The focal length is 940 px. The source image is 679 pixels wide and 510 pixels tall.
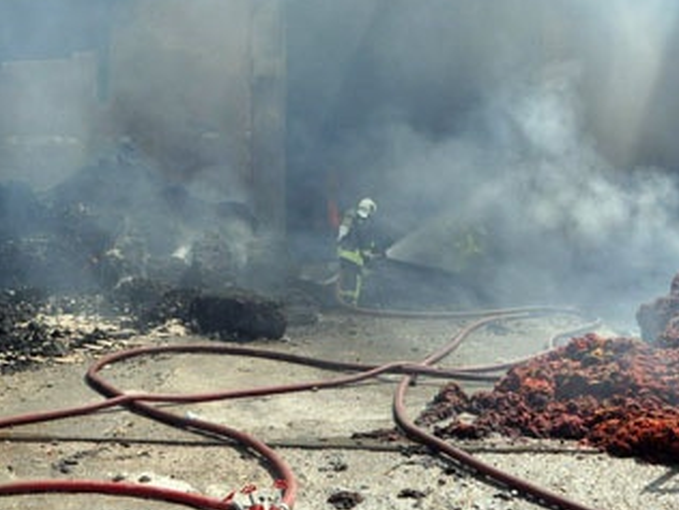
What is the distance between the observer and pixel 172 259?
16.6 meters

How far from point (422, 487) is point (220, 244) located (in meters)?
11.0

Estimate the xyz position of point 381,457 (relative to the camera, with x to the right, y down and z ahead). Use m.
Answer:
(0.30, 1.49, 7.11)

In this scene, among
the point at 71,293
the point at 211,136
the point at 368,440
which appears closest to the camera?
the point at 368,440

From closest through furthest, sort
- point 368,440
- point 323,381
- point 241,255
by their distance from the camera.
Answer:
point 368,440 → point 323,381 → point 241,255

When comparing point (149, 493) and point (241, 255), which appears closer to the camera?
point (149, 493)

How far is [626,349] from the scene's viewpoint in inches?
361

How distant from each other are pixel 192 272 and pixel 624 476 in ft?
33.8

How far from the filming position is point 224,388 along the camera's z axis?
9932 mm

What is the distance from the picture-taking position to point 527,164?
20004 mm

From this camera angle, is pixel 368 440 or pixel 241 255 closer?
pixel 368 440

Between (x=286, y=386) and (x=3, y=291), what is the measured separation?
6929 millimetres

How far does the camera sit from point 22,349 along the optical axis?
11.3 metres

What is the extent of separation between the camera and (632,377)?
27.6 feet

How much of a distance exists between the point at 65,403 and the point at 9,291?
6.13m

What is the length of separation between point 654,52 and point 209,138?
388 inches

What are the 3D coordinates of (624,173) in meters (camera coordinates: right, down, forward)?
(5.98, -1.74, 20.57)

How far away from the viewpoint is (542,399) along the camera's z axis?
8.35 m

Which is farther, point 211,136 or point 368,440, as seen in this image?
point 211,136

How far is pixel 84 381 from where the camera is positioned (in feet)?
32.2

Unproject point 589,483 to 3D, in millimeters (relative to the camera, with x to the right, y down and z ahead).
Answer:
(1615, 1479, 6391)

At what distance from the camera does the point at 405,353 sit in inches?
494

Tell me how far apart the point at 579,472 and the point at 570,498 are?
0.72 meters
